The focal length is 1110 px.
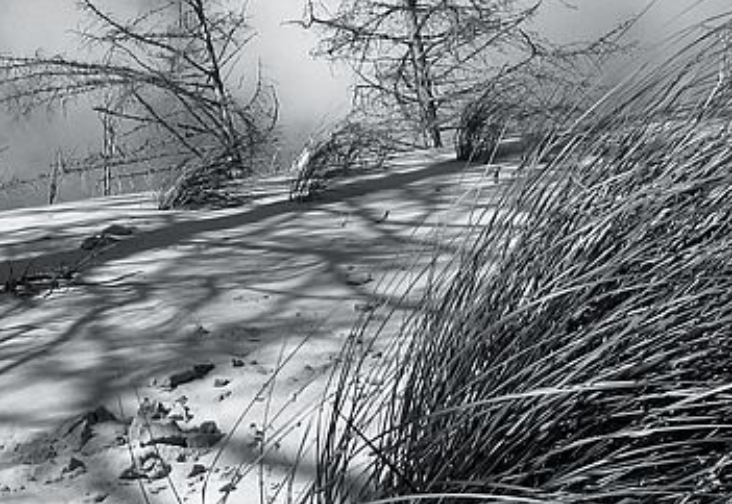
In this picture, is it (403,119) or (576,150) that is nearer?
(576,150)

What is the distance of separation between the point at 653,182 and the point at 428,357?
551 millimetres

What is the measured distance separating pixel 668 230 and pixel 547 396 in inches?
18.3

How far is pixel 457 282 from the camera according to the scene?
2.08 m

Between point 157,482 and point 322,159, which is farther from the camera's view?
point 322,159

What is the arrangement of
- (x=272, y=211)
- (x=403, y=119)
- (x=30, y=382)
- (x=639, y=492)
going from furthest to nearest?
(x=403, y=119), (x=272, y=211), (x=30, y=382), (x=639, y=492)

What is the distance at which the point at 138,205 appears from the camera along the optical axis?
6.46 m

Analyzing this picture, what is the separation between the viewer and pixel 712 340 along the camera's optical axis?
1.78m

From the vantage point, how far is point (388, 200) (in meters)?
5.24

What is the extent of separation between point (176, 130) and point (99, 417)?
11531 mm

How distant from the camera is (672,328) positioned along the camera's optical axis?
1796mm

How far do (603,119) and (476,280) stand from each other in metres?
0.58

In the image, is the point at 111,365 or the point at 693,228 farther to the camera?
the point at 111,365

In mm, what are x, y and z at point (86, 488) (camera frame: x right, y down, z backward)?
(-642, 544, -2502)

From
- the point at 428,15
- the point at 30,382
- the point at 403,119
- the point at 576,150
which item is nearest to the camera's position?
the point at 576,150

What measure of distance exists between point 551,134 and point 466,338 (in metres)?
0.76

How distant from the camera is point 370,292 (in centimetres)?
357

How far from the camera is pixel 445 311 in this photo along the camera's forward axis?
6.64 feet

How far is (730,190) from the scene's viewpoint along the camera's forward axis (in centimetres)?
205

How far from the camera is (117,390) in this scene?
9.73ft

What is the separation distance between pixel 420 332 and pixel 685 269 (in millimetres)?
444

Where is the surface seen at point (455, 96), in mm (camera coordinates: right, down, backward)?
(937, -1691, -12200)

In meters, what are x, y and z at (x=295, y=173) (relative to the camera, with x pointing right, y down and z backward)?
(-0.42, -0.46, -6.47)
